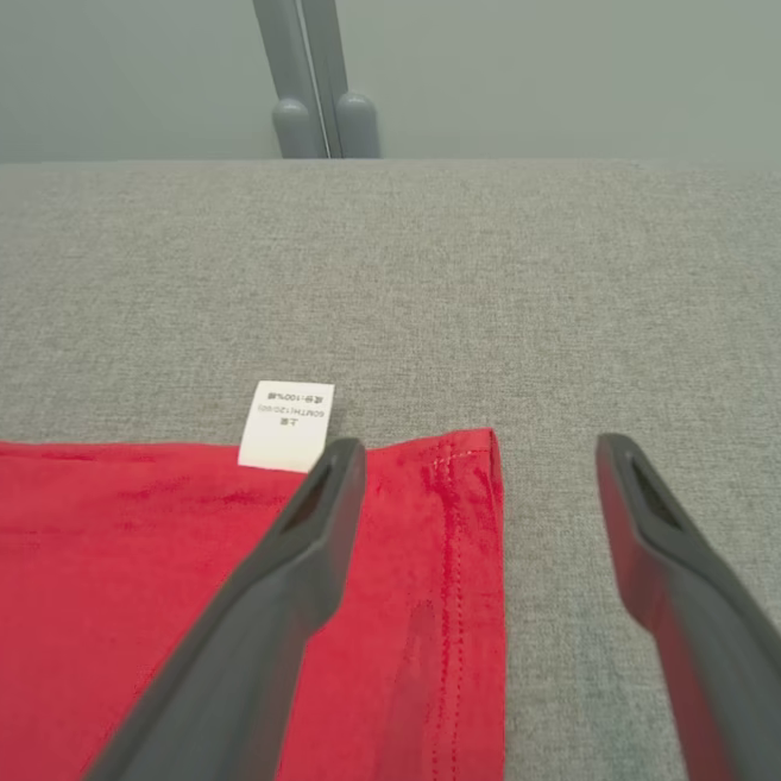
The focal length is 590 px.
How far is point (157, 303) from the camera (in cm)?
23.9
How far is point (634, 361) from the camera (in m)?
0.23
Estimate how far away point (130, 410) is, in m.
0.21
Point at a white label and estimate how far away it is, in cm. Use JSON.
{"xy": [283, 445], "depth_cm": 18.9}
